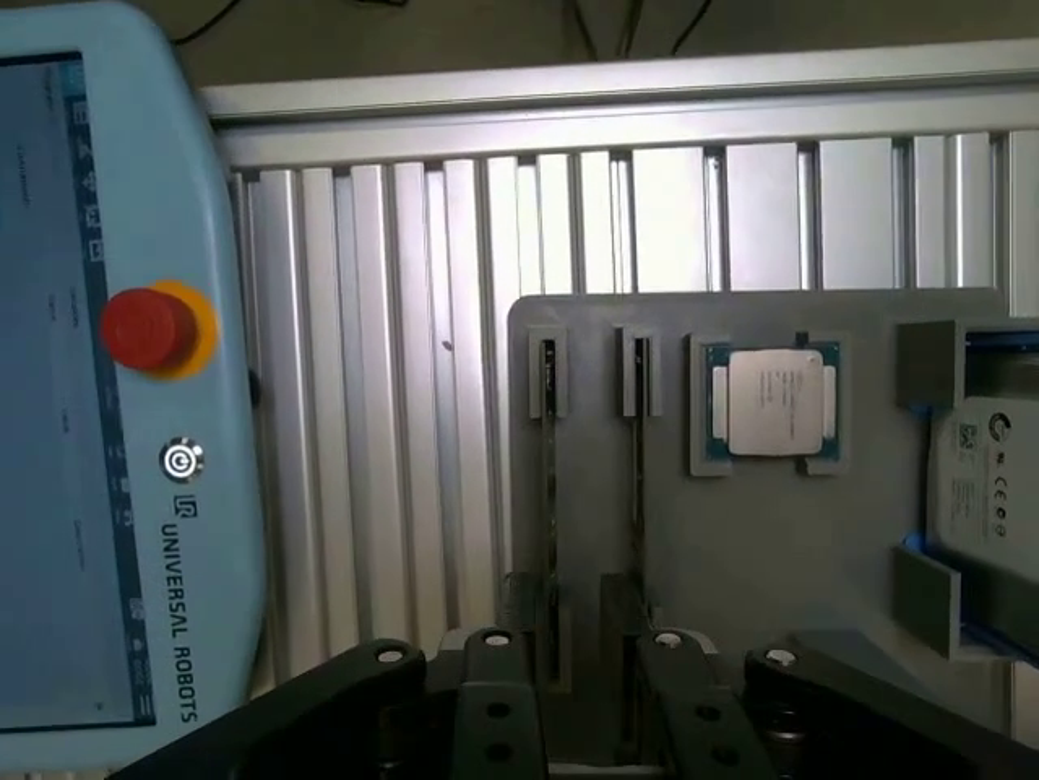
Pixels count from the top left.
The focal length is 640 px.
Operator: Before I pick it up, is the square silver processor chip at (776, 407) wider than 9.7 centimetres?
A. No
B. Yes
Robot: A
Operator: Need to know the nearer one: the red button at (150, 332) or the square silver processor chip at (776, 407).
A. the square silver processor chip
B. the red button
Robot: B
